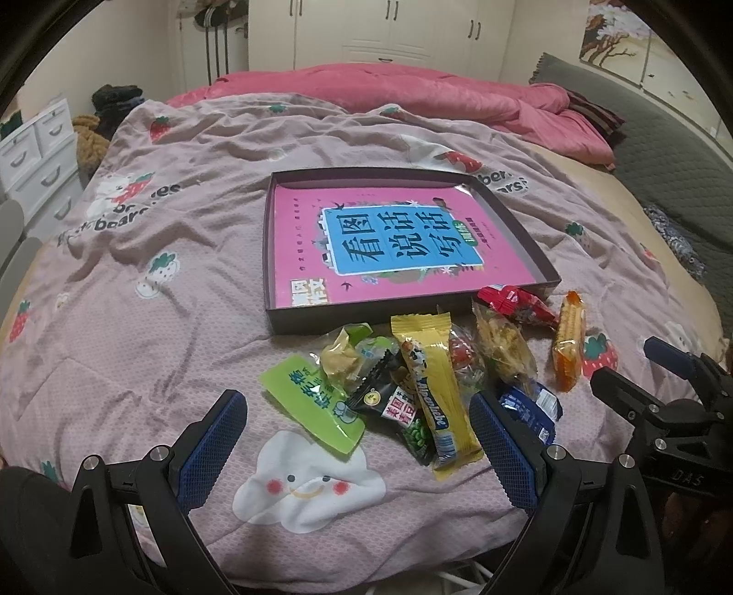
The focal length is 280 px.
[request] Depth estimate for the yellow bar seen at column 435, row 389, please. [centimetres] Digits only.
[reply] 16.0
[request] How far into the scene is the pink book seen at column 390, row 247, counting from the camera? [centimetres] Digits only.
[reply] 29.1
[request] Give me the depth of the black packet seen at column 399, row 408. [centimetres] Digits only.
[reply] 17.8
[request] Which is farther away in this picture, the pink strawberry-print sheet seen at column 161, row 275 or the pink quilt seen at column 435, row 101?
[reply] pink quilt
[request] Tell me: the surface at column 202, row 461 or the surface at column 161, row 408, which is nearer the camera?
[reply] surface at column 202, row 461
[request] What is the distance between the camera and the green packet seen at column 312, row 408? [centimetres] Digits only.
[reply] 18.6
